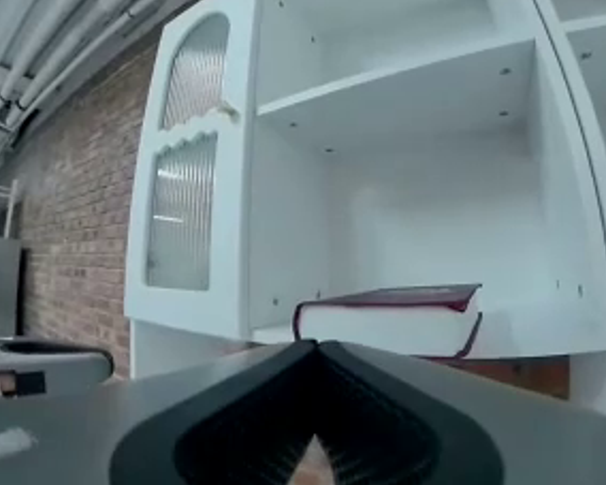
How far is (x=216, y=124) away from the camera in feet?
1.54

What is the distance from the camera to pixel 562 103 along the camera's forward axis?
0.24m

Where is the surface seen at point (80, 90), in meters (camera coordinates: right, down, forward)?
(-1.499, -0.943, 1.767)

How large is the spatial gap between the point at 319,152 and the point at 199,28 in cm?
35.7

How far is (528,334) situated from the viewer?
0.27m

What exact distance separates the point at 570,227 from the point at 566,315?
0.10 m

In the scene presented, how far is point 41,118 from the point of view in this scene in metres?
2.26

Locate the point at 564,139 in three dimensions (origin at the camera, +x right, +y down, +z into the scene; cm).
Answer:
(26.1, -9.4, 25.3)

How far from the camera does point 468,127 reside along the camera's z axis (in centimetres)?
47.5

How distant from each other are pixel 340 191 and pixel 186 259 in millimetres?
314

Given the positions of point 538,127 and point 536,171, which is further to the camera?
point 536,171

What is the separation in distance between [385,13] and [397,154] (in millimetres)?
321

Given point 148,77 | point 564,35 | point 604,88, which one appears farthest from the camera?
point 148,77

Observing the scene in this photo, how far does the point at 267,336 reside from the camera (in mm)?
405

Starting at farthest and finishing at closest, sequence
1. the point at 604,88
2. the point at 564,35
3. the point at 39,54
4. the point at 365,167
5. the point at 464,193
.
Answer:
the point at 39,54
the point at 365,167
the point at 464,193
the point at 604,88
the point at 564,35

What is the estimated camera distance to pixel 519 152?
0.45 m

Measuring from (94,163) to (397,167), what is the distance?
4.905 feet

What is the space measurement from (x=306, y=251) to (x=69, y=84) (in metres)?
2.32

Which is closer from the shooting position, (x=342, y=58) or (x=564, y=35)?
(x=564, y=35)

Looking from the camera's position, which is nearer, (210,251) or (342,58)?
(210,251)

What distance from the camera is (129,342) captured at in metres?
1.10

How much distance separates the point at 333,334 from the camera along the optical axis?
0.974 feet

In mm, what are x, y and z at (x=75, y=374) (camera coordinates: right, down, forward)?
(-167, 102, 211)
